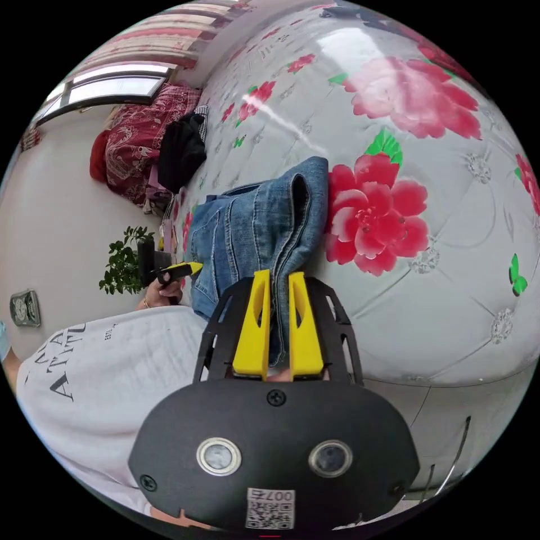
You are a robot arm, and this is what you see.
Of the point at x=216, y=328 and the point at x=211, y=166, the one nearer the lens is the point at x=216, y=328.
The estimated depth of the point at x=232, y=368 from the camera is 2.4 inches.
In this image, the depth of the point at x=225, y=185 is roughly 13.2 inches.
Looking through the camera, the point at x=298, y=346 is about 2.6 inches away.
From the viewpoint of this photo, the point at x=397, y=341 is 4.3 inches away.
